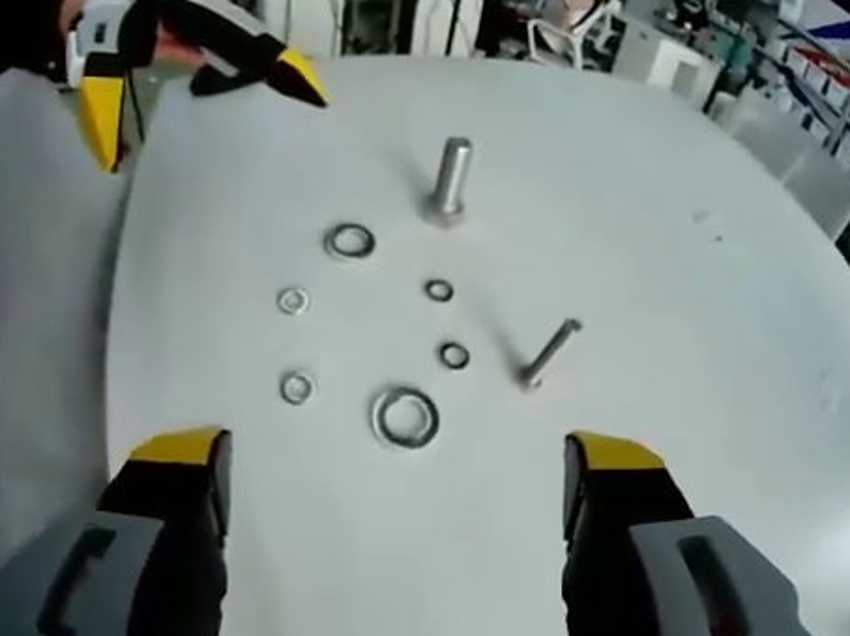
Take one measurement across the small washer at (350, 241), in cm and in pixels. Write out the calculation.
Physical size ≈ 3.5 cm
Edges: (324, 241), (375, 241)
Size in pixels = 375 - 324 = 51 px
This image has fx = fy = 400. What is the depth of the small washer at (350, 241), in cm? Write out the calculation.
Depth = focal length × physical size / size in pixels = 400 × 3.5 / 51 = 27.5 cm
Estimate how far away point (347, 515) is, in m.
0.155
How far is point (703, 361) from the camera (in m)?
0.224
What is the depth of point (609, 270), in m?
0.281
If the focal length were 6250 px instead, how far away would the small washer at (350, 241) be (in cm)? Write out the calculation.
Depth = focal length × physical size / size in pixels = 6250 × 3.5 / 51 = 428.9 cm
